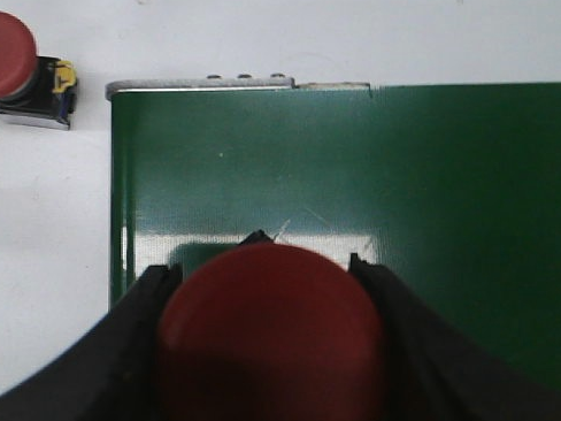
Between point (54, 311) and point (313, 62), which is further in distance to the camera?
point (313, 62)

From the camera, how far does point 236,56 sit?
1.013 ft

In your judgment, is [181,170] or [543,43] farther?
[543,43]

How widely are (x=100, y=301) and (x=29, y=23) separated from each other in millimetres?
156

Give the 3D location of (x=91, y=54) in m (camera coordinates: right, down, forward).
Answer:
(-0.104, -0.085, 0.302)

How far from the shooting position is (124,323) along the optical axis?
9.4 centimetres

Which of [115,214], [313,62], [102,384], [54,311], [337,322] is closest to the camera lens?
[102,384]

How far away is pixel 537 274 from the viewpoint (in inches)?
9.45

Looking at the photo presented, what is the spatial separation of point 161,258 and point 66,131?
113mm

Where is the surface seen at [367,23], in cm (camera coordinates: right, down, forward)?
(4.9, -10.6, 31.7)

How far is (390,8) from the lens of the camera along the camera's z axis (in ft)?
1.045

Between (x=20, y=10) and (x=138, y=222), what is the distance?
6.27 inches

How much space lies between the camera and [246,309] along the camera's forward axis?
0.096 m

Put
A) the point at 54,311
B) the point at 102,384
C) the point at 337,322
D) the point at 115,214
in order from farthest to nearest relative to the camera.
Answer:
the point at 54,311 > the point at 115,214 > the point at 337,322 > the point at 102,384

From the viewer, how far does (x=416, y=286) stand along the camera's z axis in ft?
0.776

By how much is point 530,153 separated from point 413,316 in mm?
173

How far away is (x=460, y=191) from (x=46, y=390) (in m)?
0.200

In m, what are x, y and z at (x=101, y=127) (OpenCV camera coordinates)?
(-0.096, -0.045, 0.299)

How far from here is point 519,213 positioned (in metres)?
0.242

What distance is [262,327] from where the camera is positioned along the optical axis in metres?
0.095

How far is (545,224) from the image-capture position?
0.242 metres

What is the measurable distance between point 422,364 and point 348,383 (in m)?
0.014

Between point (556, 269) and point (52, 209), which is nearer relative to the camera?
point (556, 269)
